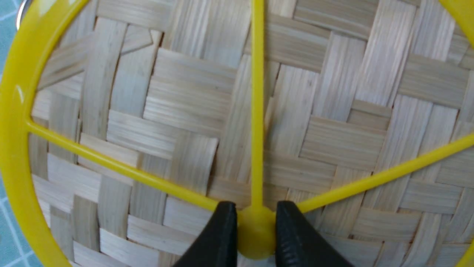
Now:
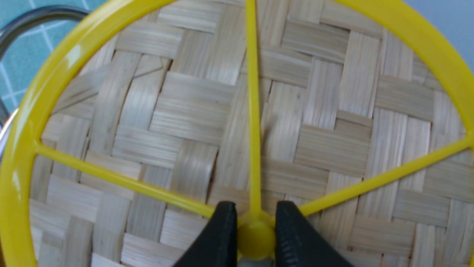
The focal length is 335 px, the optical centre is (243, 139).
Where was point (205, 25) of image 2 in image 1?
out of view
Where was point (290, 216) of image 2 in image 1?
on the gripper
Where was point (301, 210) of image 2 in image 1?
moved
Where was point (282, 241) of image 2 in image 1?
on the gripper
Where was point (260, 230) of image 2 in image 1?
moved
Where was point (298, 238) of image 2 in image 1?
on the gripper
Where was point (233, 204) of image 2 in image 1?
on the gripper
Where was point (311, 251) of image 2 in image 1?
on the gripper
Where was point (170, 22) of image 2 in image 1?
out of view
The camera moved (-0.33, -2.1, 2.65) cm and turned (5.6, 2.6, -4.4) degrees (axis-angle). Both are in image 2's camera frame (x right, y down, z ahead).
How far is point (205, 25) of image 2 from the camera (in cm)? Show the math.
Match in image 1: out of view, so can't triangulate
Estimated depth ~ 14.0 cm
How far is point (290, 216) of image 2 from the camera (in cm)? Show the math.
Match in image 1: it moves with the camera, so can't triangulate
Estimated depth ~ 10.1 cm
